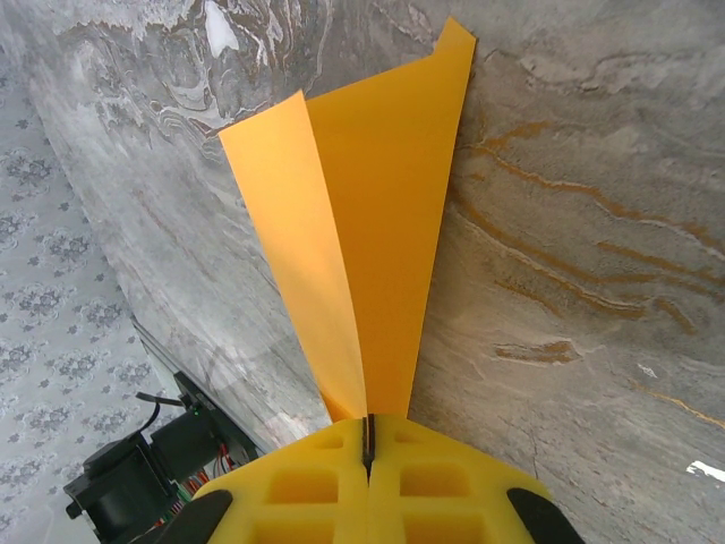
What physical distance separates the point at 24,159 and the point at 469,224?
2.284 feet

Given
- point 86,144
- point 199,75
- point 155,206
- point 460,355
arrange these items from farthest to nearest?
point 86,144
point 155,206
point 199,75
point 460,355

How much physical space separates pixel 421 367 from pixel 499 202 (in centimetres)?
7.2

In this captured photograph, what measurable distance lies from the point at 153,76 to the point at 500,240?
0.649 feet

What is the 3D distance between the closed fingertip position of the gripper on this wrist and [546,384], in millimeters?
51

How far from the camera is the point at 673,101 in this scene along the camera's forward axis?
0.069m

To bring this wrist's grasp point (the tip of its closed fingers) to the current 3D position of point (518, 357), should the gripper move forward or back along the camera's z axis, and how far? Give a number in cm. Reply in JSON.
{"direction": "forward", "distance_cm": 2.4}

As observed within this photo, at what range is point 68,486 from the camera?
418mm

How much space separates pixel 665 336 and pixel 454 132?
0.194 feet

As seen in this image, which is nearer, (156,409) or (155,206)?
(155,206)

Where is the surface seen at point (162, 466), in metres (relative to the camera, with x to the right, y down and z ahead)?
(-0.205, 0.197, 0.447)

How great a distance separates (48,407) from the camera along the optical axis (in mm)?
669

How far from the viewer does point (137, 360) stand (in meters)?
0.743

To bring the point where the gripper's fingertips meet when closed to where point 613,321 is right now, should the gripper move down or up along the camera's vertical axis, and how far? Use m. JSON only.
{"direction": "up", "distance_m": 0.025}

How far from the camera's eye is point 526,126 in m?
0.088

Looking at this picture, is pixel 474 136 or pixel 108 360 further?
pixel 108 360

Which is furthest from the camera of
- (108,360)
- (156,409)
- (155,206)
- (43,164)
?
(108,360)

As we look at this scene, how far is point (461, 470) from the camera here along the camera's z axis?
0.227 feet

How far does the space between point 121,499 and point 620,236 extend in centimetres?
48.1

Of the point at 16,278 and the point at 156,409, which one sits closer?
the point at 156,409

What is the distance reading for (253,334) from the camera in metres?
0.277

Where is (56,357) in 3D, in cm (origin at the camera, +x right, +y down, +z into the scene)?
(-46.5, 12.8, 66.2)

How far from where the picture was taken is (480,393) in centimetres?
13.5

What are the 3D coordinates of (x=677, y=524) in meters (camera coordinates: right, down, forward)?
(0.073, 0.059, 0.102)

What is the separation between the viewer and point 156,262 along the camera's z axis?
15.42 inches

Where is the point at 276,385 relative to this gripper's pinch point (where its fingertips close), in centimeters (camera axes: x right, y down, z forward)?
(-5.7, 3.8, 19.3)
